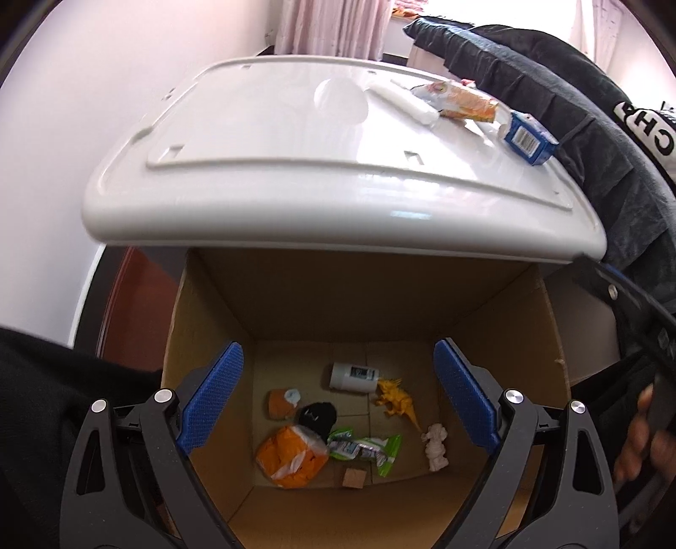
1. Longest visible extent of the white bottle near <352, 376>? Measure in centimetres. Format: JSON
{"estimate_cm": 7.6}
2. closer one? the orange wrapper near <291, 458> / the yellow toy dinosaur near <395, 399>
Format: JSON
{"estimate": "orange wrapper"}
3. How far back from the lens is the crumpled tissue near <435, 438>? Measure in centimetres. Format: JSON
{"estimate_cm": 36.5}
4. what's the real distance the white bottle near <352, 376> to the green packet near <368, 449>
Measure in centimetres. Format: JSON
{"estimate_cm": 12.5}
